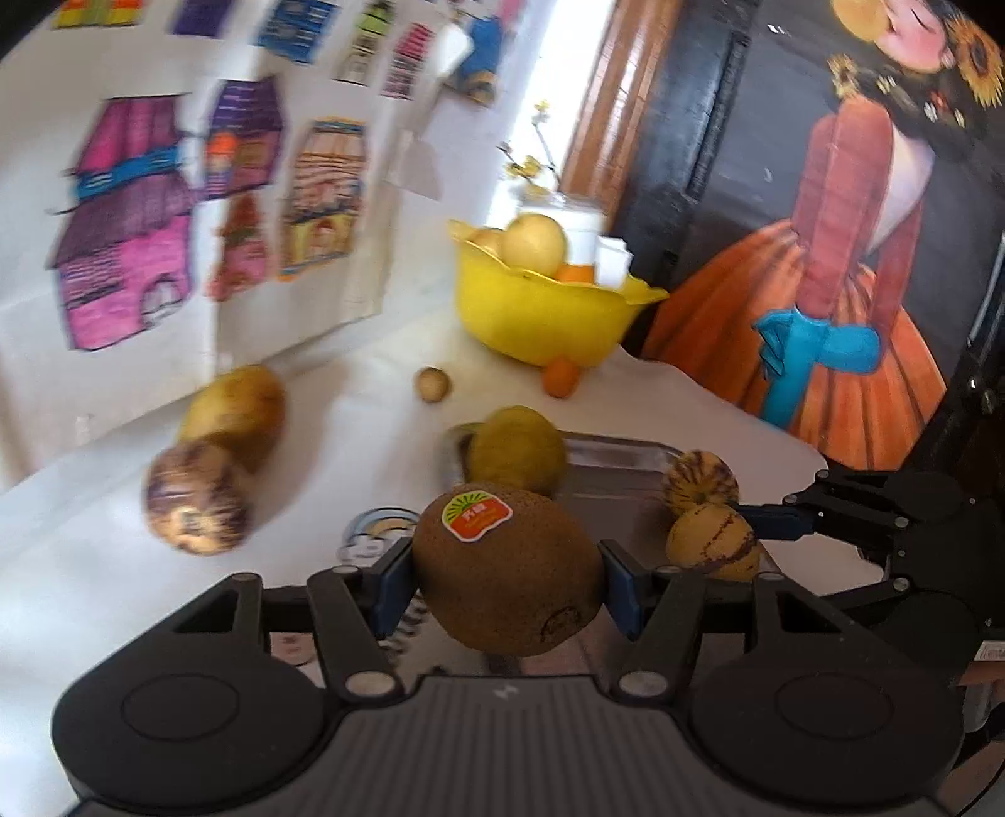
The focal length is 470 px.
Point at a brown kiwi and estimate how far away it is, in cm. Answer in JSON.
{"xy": [518, 591], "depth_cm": 11.6}
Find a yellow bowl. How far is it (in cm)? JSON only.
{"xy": [535, 318], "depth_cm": 38.0}
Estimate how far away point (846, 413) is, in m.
0.683
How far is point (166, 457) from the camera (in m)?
0.154
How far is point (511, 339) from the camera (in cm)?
40.3
